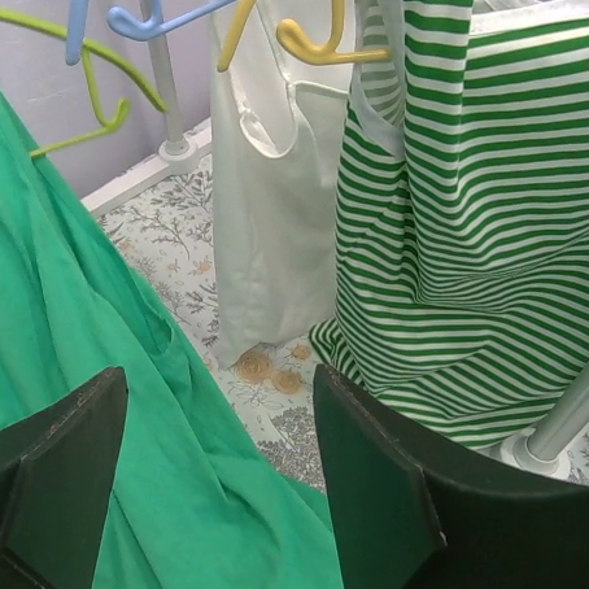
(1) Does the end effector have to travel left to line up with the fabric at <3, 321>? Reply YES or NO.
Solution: YES
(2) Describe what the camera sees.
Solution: Several pieces of cloth and colored plastic hangers are in view, along with white poles, above a surface with a floral pattern. A plain green cloth is on the left, a white garment hangs in the middle and a green and white striped one hangs on the right. Two dark gripper fingers reach in from the bottom of the view.
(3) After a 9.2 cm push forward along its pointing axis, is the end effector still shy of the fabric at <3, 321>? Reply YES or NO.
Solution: YES
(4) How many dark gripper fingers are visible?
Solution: There are two dark gripper fingers.
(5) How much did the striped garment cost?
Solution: Can't tell from the photo.
